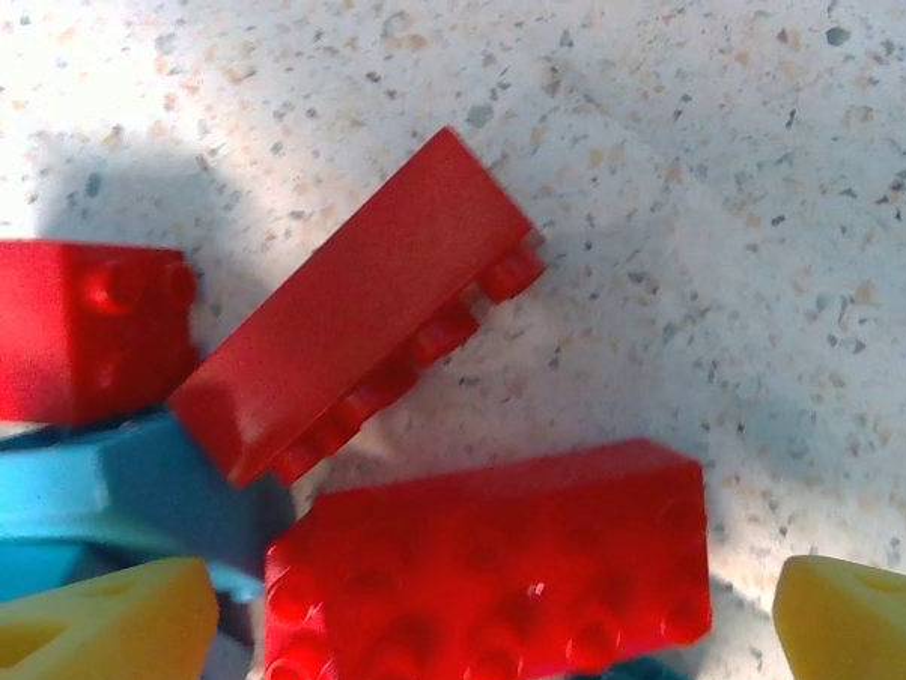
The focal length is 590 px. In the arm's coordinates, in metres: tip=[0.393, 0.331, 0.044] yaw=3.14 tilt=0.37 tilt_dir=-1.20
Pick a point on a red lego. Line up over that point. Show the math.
Red lego: pixel (372, 309)
Where the gripper would land: (492, 585)
Error right in the image ~ -0.017 m
Error up in the image ~ 0.044 m
Image right, in the arm's axes = (cos(yaw), sin(yaw)) = (cos(3.14), sin(3.14)) = (-1.000, 0.002)
Image up, in the arm's axes = (-sin(yaw), cos(yaw)) = (-0.002, -1.000)
Move = error right * image right + error up * image up = -0.017 * (-1.000, 0.002) + 0.044 * (-0.002, -1.000) = (0.017, -0.044) m
Target = tip + move = (0.393, 0.331) + (0.017, -0.044) = (0.410, 0.287) m
Length of the move = sqrt(0.017**2 + (-0.044)**2) = 0.047 m
Already lined up (within 0.02 m)? 0.047 >= 0.02, so no
